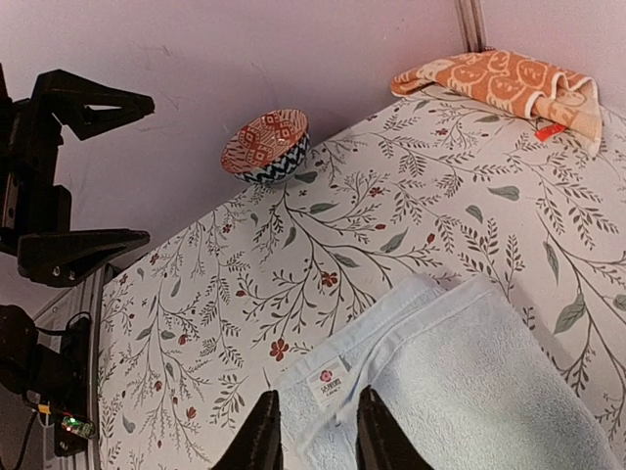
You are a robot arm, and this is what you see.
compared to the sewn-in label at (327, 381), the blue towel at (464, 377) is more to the right in this shot.
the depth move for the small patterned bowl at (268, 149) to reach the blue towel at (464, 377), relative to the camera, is closer
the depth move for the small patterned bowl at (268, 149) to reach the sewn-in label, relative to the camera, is closer
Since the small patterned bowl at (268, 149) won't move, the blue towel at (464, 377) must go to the left in the image to meet it.
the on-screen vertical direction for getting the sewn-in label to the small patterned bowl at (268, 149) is up
